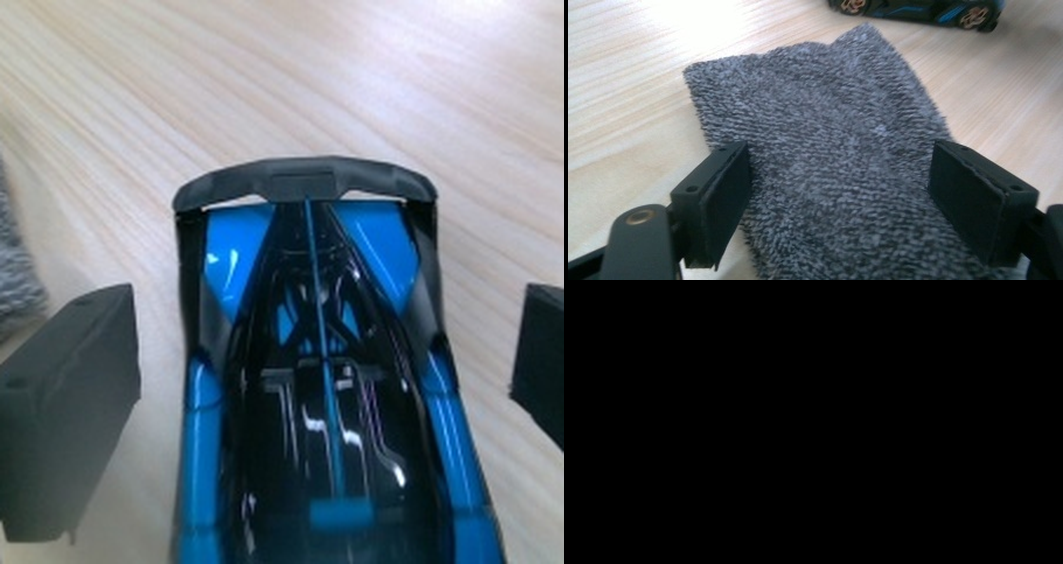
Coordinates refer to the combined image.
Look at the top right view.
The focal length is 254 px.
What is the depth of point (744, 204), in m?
0.087
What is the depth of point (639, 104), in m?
0.131
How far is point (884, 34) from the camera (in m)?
0.174
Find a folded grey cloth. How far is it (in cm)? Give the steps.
Position in the image: (825, 157)
Endpoints: (749, 209), (950, 133)
Apparent span = sqrt((950 - 749)^2 + (209 - 133)^2) = 215 px
Actual span: about 9.1 cm
Depth = focal length * actual span / apparent span = 254 * 9.1 / 215 = 10.8 cm
